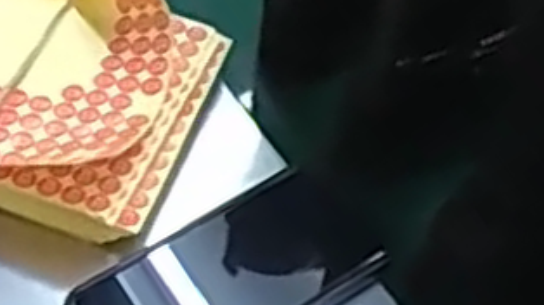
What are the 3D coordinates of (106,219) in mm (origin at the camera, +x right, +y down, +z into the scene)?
(-86, 34, 587)

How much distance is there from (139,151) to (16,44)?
0.340 ft

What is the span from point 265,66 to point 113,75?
13.4 centimetres

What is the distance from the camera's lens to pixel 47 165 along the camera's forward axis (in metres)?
0.590

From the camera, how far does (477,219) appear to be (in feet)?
1.956

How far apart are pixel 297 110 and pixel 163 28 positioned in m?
0.132

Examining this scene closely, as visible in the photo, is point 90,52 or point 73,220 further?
point 90,52

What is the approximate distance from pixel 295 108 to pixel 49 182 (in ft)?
0.691

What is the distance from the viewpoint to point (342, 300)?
589mm

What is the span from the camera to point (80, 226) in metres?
0.589

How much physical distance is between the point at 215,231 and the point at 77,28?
272mm

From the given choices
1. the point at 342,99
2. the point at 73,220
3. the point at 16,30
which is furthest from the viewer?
the point at 342,99

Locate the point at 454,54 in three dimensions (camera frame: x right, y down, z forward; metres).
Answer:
(0.095, -0.051, 0.586)

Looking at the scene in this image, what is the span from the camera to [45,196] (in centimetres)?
58.9

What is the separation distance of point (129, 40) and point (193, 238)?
277 mm

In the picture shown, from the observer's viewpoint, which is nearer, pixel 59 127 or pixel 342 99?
pixel 59 127

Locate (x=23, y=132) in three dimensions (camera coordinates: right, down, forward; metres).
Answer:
(-0.134, -0.011, 0.611)

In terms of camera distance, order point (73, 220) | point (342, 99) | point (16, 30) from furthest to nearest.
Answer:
point (342, 99)
point (16, 30)
point (73, 220)

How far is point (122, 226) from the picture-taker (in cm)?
58.9

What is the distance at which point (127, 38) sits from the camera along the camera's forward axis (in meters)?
0.654

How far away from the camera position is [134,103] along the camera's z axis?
62.8 cm

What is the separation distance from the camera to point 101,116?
62.1 cm

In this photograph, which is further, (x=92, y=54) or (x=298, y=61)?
(x=298, y=61)
